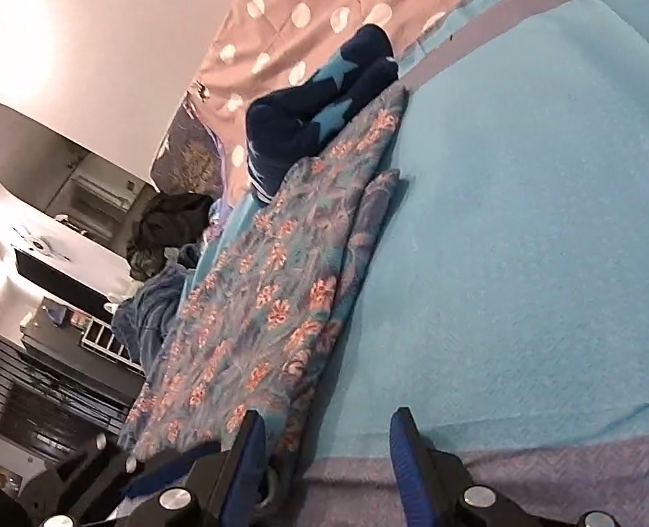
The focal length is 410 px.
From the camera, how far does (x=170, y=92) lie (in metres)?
1.55

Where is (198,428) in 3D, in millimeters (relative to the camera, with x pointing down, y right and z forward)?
(106, -84, 245)

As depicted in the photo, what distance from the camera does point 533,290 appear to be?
0.12m

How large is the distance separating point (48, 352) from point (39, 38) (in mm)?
3287

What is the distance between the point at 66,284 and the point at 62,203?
82.8 centimetres

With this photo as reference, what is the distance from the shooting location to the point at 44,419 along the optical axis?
3.41 metres

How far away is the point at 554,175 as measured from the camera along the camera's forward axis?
13.3 centimetres

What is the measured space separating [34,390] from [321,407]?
4674mm

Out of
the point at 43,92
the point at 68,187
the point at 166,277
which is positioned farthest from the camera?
the point at 68,187

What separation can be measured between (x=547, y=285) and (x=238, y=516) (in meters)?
0.11

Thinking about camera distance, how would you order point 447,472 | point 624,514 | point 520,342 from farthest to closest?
point 520,342, point 447,472, point 624,514

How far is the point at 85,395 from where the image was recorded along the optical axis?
12.126 feet

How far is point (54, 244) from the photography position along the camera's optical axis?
9.899ft

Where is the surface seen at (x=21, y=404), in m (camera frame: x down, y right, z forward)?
(1.386, -3.279, 3.317)

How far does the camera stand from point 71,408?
360.1cm

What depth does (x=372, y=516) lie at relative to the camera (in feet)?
0.37

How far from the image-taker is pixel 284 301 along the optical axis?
0.777 feet

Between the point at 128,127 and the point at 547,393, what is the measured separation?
2094mm

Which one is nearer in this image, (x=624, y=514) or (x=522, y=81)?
(x=624, y=514)

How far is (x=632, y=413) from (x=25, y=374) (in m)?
4.82

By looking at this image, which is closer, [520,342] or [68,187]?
[520,342]

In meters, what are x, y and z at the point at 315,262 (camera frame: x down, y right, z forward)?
(0.000, -0.005, 0.223)

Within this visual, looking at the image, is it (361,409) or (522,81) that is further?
(522,81)
